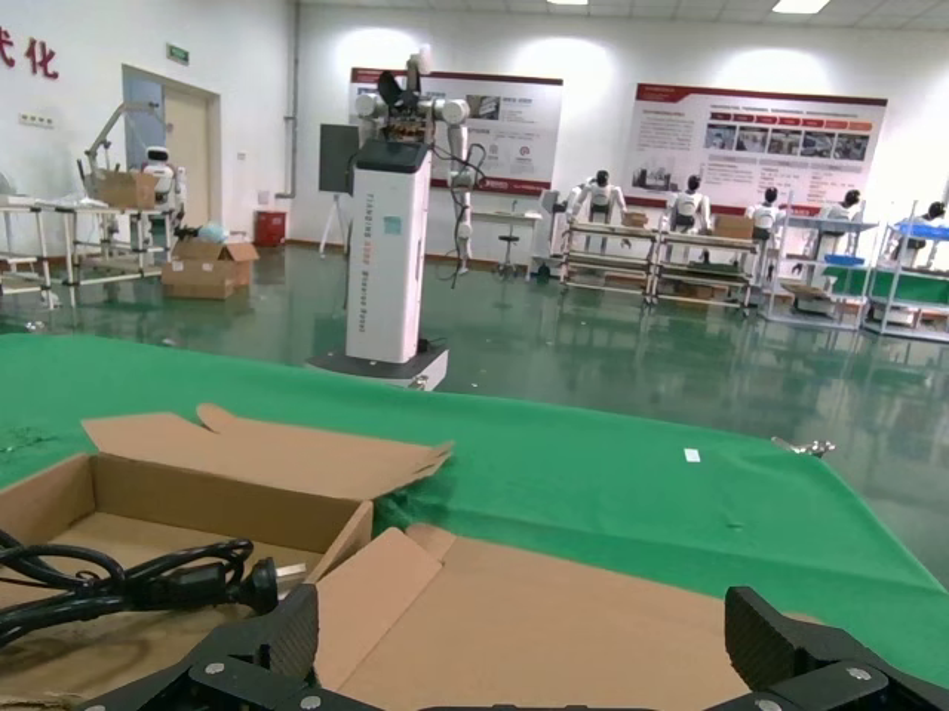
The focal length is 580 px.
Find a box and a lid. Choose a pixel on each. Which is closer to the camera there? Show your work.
Box: at (205, 270), depth ≈ 473.1 cm
Lid: at (291, 458), depth ≈ 57.0 cm
Compare the depths: 57.0 < 473.1
Closer: lid
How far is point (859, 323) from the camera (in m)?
5.49
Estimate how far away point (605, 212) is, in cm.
618.6
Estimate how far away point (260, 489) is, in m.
0.46
